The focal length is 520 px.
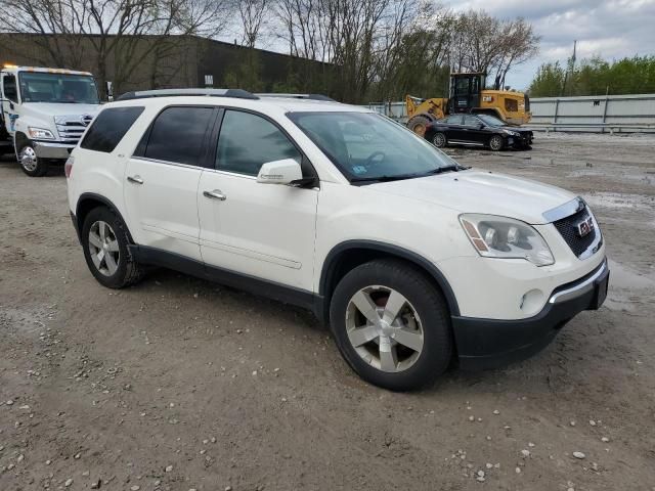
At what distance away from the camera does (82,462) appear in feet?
8.57

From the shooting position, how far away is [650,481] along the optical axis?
8.04 ft

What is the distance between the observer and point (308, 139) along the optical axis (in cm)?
349

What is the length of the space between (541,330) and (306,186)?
1.63 meters

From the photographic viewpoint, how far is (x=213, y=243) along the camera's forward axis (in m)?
3.88

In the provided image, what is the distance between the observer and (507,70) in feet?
184

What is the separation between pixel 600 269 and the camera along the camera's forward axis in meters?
3.27

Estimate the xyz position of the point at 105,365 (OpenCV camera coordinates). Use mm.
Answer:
(-1506, 818, 3564)

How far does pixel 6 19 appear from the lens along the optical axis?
1021 inches

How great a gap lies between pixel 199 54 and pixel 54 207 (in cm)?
3221

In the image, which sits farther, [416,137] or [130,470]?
[416,137]

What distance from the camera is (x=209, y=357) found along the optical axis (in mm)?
3662

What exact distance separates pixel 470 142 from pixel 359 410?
18714 mm

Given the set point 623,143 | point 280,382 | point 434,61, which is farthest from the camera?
point 434,61

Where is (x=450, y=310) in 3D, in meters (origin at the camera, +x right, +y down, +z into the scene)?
(0.67, 0.35, 2.85)

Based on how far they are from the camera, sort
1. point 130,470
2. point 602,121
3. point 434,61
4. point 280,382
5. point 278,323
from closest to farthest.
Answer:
1. point 130,470
2. point 280,382
3. point 278,323
4. point 602,121
5. point 434,61

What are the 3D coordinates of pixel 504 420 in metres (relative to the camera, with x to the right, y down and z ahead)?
(0.99, 0.98, 2.93)

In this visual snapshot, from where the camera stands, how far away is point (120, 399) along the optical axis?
10.4ft

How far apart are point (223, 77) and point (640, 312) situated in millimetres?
40927

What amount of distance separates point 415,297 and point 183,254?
2.05 metres

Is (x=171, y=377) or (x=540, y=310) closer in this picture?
(x=540, y=310)

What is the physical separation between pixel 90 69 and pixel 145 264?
35.6 m
